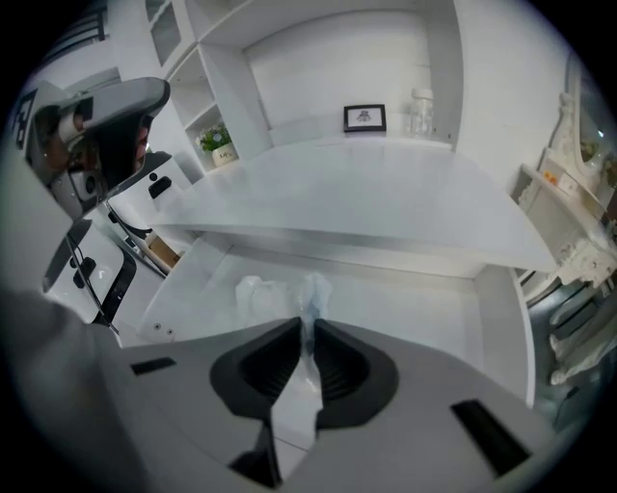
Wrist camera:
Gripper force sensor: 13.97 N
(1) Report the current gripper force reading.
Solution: 13.97 N
(2) Q: distance between the open drawer @ column 423, row 306 and the spot at pixel column 248, row 134 in cm?
Solution: 73.2
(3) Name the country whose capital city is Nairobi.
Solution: Kenya
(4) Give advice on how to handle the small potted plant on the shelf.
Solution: Grip it gently by the pot and keep it upright so the leaves aren't crushed.
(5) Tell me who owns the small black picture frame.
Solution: Can't tell from the photo
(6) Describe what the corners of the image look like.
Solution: Dark, with heavy fisheye vignetting
(7) Based on this photo, what's the distance between the spot at pixel column 282, row 146 and the spot at pixel column 203, row 178 in cm?
Solution: 38.9
